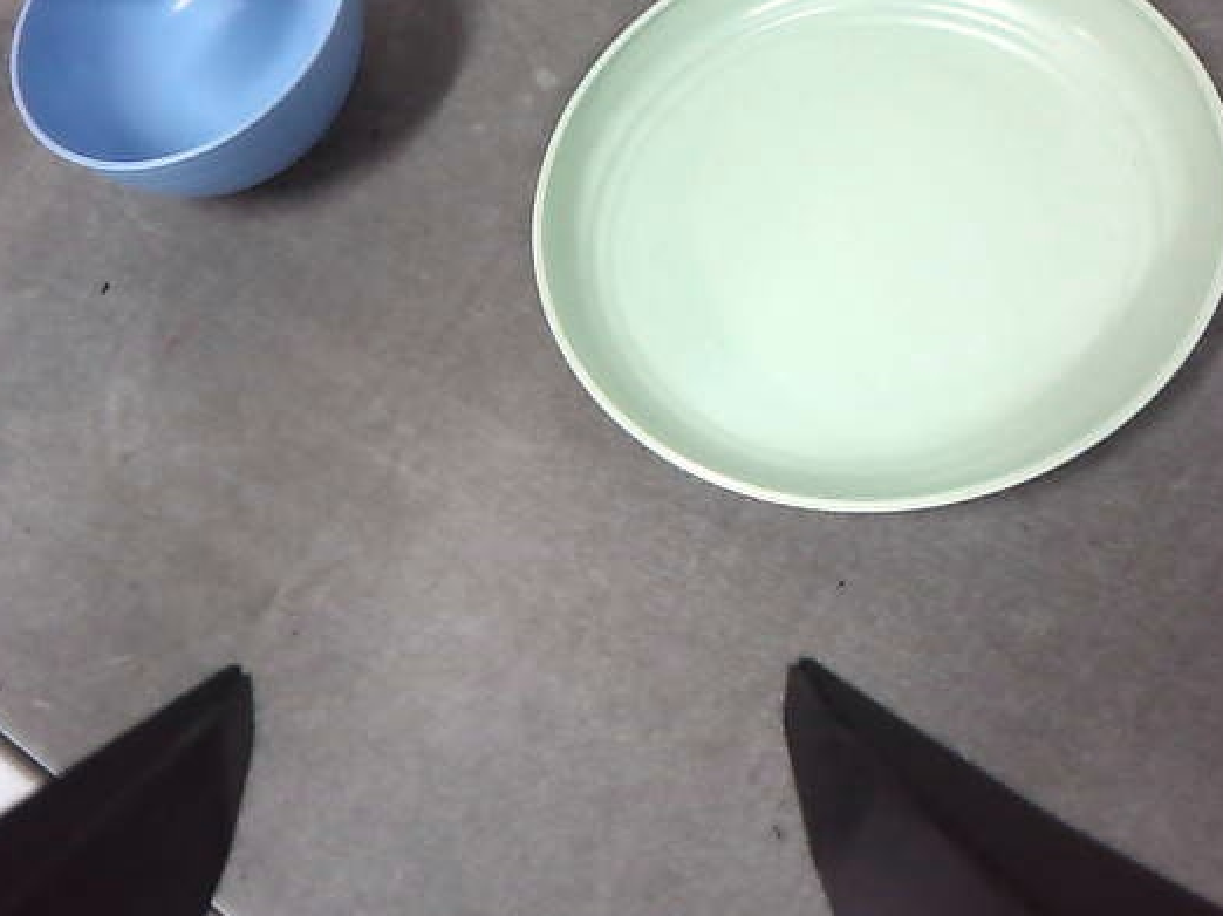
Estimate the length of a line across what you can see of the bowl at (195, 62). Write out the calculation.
True size ≈ 13.0 cm
Edge pixels: (12, 40), (359, 40)
Size in the image = 359 - 12 = 347 px
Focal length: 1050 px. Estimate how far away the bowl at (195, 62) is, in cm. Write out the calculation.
Distance from the camera = focal length * true size / size in the image = 1050 * 13.0 / 347 = 39.3 cm
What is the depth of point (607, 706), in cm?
31.4
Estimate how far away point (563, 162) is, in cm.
35.4
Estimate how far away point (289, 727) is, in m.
0.34
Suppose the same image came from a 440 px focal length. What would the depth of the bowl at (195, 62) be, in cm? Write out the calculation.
Distance from the camera = focal length * true size / size in the image = 440 * 13.0 / 347 = 16.5 cm
